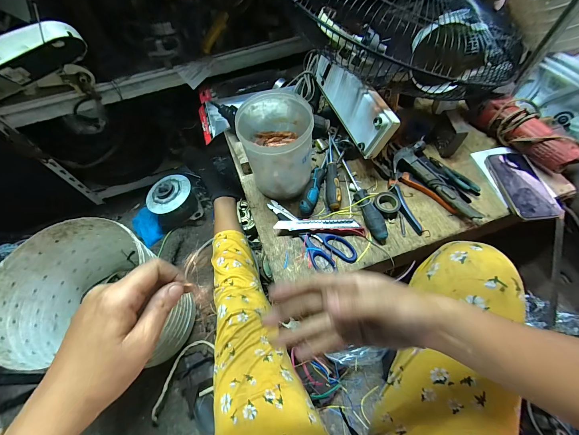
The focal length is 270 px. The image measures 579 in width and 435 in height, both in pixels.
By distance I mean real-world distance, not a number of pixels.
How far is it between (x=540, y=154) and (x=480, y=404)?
517 millimetres

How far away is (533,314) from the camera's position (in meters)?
0.668

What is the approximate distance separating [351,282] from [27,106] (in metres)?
0.875

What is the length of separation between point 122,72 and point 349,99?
619 mm

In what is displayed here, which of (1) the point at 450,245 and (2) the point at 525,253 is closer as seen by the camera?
(1) the point at 450,245

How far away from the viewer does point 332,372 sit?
66.3cm

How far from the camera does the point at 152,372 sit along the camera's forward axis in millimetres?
697

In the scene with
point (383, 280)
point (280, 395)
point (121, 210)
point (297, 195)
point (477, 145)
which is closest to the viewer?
point (383, 280)

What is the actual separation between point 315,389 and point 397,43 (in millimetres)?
780

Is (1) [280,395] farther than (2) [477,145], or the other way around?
(2) [477,145]

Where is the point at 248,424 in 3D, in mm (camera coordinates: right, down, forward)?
(-67, 335, 430)

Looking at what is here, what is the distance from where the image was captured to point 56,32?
519mm

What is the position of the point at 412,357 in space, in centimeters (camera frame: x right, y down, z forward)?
(17.7, 20.2, 38.9)

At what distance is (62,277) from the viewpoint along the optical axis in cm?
57.6

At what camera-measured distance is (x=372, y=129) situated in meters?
0.519

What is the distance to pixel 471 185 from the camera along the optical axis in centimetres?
57.2

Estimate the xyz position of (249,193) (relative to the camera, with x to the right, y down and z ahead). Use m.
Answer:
(-0.093, -0.055, 0.603)

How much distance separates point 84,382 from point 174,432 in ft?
2.178

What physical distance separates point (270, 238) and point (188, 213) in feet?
1.617

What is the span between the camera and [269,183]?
1.770ft

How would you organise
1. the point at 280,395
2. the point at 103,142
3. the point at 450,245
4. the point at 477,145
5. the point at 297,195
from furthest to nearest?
the point at 103,142 > the point at 477,145 > the point at 297,195 > the point at 280,395 > the point at 450,245

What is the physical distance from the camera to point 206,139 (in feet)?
2.273

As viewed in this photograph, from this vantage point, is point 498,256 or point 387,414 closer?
point 498,256
